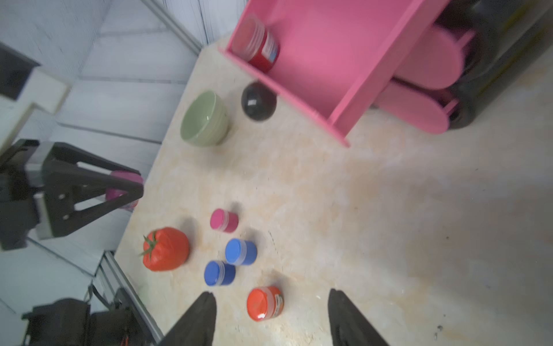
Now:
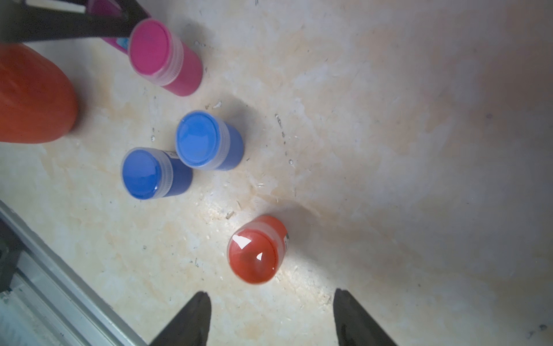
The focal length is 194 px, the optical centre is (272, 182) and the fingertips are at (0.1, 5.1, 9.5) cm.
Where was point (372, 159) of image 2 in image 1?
[313, 242]
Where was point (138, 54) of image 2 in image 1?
[213, 221]
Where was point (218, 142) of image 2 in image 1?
[240, 249]
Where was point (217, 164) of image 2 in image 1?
[242, 260]
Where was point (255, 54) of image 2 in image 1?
[257, 207]
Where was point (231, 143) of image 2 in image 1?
[247, 249]
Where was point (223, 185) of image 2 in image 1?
[249, 274]
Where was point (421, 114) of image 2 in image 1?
[327, 215]
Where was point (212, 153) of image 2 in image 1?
[238, 255]
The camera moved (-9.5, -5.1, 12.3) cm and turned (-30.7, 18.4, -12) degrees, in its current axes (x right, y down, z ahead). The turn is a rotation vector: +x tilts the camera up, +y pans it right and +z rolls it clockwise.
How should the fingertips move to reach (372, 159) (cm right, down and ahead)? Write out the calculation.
In image 1: (313, 242)
Lens distortion: small
Corrected for the turn = (313, 242) rotated by (30.7, -18.4, 12) degrees = (247, 136)
Disparity in x = 247 - 372 = -125 px
Pixels from centre = 247 - 272 = -25 px
Depth = (focal length * move right - pixels from centre * move ahead) / disparity = (194 * (-9.5) - (-25) * 12.3) / (-125) = (-1843 - (-307.5)) / (-125) = -1535.5 / (-125) = 12.3 cm
Right of the camera = (x - centre x) * depth / focal length = (372 - 272) * 12.3 / 194 = 6.3 cm
Down from the camera = (y - centre y) * depth / focal length = (159 - 182) * 12.3 / 194 = -1.5 cm
From the fingertips = (right, down, depth) - fingertips = (6.3, -1.5, 12.3) - (0.1, 5.1, 9.5) = (6.2, -6.6, 2.8) cm
Would the fingertips close on that exact spot? no
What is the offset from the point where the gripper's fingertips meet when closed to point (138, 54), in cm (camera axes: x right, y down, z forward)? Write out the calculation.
In image 1: (213, 221)
Lens distortion: small, but non-square pixels can throw off triangulation
Depth by eye ~ 12.1 cm
Right of the camera ~ -8.4 cm
Down from the camera ~ -7.5 cm
From the fingertips = (right, down, depth) - fingertips = (-8.4, -7.5, 12.1) - (0.1, 5.1, 9.5) = (-8.5, -12.6, 2.6) cm
Would the fingertips close on that exact spot? no
